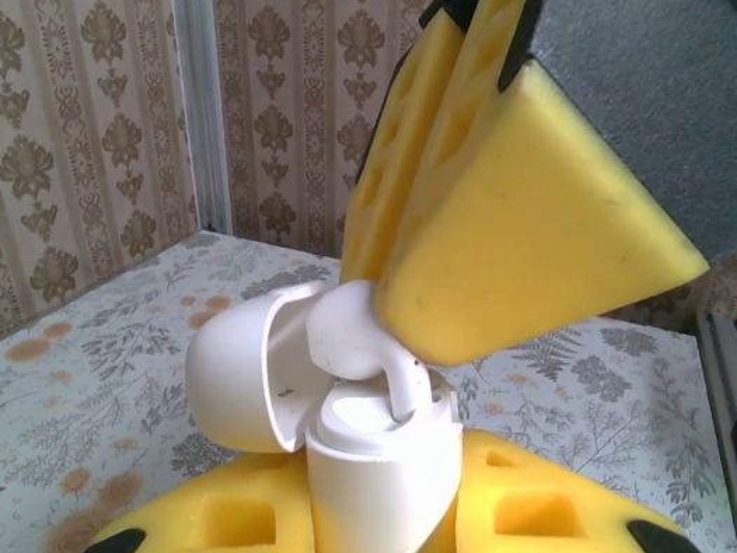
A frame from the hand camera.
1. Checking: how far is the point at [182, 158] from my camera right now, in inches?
Estimated at 33 in.
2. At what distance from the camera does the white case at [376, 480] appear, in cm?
6 cm, roughly.
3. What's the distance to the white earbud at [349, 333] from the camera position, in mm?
I'd estimate 76 mm.
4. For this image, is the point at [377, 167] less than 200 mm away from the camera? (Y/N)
Y
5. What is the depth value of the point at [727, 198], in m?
Around 0.07 m.
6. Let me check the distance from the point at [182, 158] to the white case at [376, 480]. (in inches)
Roughly 34 in in a straight line.
